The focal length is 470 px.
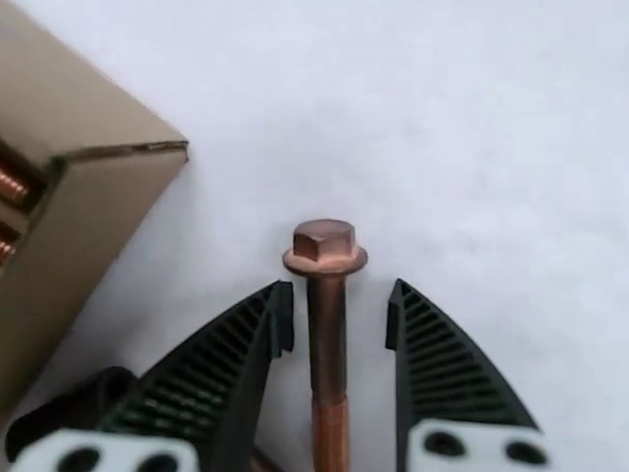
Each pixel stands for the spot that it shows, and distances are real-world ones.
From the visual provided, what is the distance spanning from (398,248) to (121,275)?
75 mm

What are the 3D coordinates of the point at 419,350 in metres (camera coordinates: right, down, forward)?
(0.022, 0.024, 0.100)

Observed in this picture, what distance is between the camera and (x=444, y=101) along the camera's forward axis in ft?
0.365

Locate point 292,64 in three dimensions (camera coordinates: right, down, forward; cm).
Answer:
(-0.5, -4.1, 11.2)

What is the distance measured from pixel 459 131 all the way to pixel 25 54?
9.3 centimetres

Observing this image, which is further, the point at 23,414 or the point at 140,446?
the point at 23,414

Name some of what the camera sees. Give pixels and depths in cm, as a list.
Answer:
- counter (480, 138): 11.3 cm
- cardboard box (78, 220): 8.6 cm

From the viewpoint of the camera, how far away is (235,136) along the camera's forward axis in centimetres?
11.7

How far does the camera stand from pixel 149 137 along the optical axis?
0.319ft

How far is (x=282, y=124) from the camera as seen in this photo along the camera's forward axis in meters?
0.115

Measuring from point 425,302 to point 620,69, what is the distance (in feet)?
0.229

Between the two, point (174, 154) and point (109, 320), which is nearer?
point (174, 154)

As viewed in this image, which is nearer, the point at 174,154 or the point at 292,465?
the point at 174,154

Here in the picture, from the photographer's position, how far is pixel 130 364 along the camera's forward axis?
134 mm

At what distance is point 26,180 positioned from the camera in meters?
0.115

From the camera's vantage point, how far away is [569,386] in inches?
4.94

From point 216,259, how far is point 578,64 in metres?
0.100

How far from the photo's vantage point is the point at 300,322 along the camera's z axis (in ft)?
0.411
